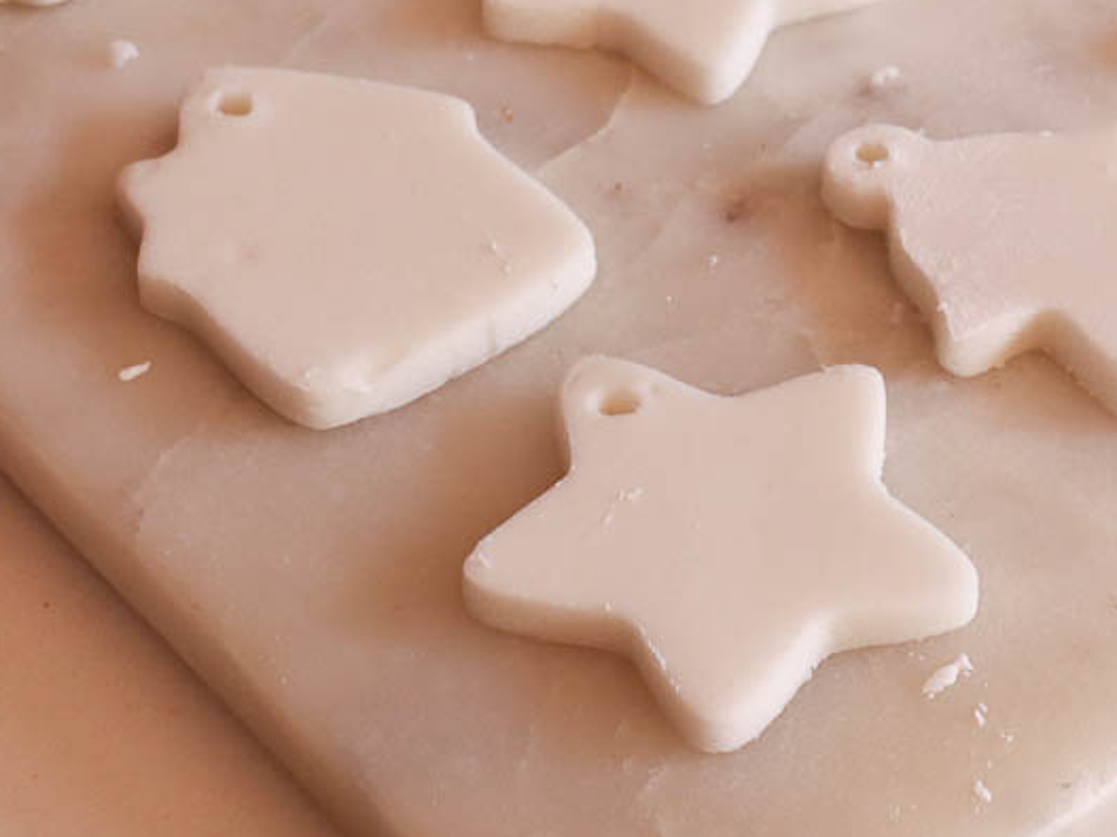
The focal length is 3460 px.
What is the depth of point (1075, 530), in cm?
41.7
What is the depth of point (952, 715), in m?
0.399
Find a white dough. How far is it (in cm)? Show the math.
Pixel: (721, 539)
Edge pixels: (488, 535), (971, 564)
Span in the image = sqrt((971 - 488)^2 + (564 - 535)^2) = 484 px
True span ≈ 5.7 cm
Distance from the camera = focal length * true span / span in the image = 3460 * 5.7 / 484 = 40.7 cm
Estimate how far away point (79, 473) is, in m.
0.433
